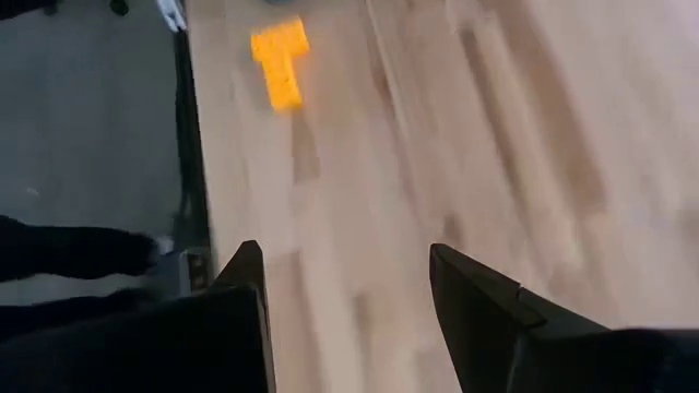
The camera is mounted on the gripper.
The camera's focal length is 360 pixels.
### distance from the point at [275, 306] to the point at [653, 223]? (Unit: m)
0.370 meters

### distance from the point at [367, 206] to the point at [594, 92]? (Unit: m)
0.259 meters

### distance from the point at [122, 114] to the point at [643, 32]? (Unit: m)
1.513 meters

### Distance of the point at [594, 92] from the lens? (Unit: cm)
35.7 centimeters

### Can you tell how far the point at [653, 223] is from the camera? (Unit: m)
0.325 meters

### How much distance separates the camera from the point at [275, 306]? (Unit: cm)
36.4 centimeters

